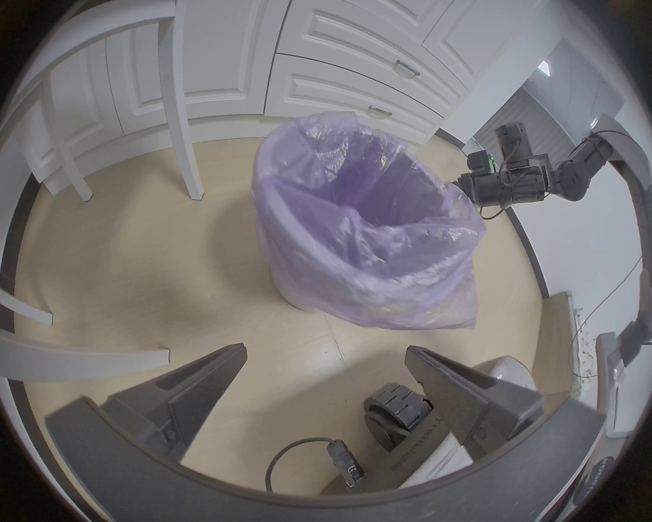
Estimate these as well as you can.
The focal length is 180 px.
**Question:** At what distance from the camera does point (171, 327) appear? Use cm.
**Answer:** About 22.7 centimetres

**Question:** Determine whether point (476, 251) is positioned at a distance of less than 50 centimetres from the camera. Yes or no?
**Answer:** No

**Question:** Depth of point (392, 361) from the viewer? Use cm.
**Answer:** About 33.3 centimetres

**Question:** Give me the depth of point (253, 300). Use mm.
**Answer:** About 296 millimetres

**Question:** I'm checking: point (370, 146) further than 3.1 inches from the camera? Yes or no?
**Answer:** Yes

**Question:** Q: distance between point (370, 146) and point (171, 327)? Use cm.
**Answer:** About 40.8 centimetres

